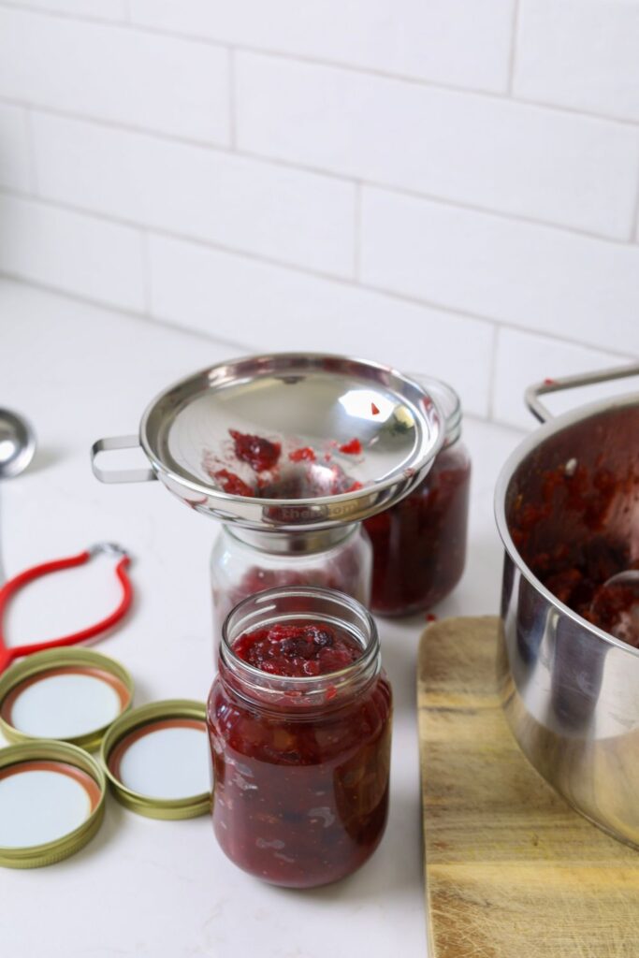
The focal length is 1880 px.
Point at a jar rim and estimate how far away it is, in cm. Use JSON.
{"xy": [297, 614], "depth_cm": 84.7}
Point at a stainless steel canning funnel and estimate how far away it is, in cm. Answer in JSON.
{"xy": [292, 425], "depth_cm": 92.8}
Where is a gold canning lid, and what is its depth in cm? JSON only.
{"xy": [160, 760], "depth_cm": 88.9}
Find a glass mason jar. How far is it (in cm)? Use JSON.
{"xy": [298, 747], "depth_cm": 79.5}
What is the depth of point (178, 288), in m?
1.29
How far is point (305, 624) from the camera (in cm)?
84.5
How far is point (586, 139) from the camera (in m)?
1.04
